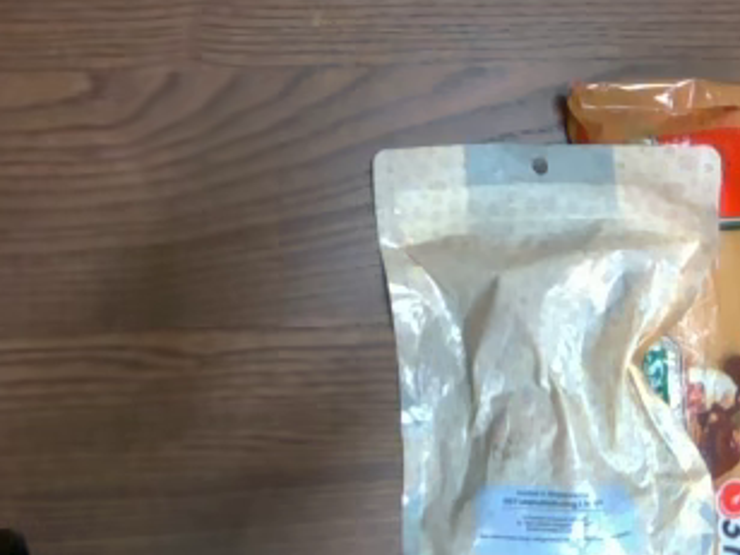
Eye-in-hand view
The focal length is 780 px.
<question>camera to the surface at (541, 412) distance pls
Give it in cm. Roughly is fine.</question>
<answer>35 cm.</answer>
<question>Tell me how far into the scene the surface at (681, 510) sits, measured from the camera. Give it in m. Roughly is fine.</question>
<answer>0.35 m.</answer>
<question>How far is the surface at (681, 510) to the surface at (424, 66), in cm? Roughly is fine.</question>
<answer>24 cm.</answer>
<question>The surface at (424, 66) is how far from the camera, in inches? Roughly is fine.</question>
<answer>15 in.</answer>
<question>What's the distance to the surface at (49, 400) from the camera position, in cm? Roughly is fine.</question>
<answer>38 cm.</answer>
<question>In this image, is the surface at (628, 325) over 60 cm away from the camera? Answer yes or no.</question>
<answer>No.</answer>
